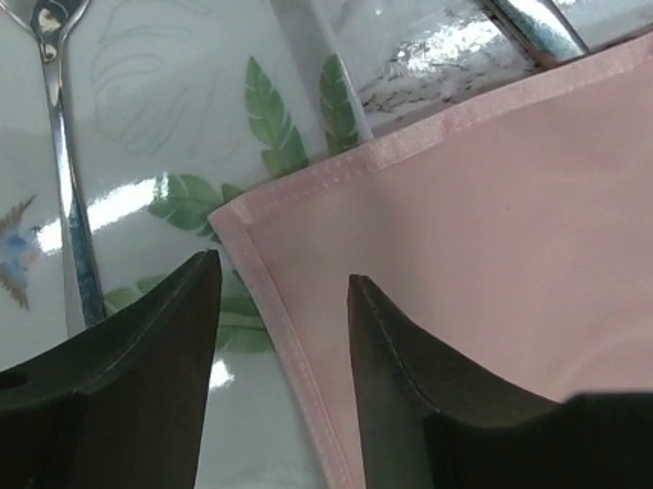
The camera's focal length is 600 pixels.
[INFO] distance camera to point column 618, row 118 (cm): 18.1
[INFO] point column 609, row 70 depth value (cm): 17.4
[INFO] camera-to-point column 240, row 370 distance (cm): 18.9
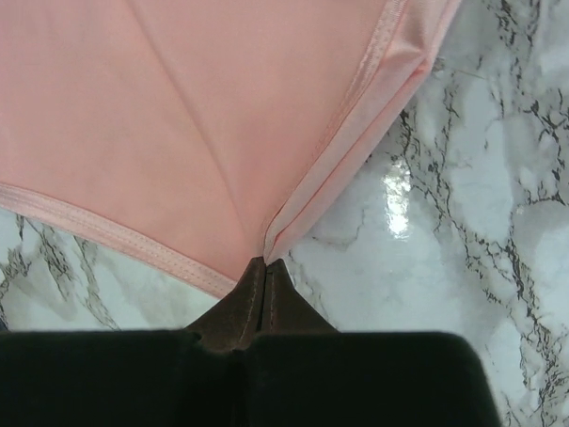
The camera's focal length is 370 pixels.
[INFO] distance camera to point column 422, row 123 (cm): 15.5
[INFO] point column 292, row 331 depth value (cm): 7.8
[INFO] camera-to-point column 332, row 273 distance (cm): 19.0
